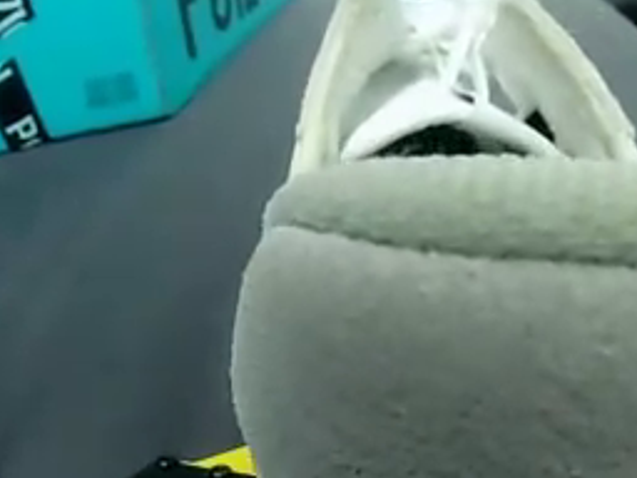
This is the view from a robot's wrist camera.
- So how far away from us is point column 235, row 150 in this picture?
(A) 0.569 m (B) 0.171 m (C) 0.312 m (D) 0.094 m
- C
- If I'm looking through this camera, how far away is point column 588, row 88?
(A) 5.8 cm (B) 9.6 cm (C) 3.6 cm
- B
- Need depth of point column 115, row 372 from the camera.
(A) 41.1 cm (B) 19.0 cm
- B
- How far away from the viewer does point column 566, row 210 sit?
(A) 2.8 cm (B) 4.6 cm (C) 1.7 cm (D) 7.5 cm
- B
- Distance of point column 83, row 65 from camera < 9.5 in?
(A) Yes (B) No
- B
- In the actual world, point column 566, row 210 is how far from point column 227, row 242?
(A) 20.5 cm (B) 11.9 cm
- A
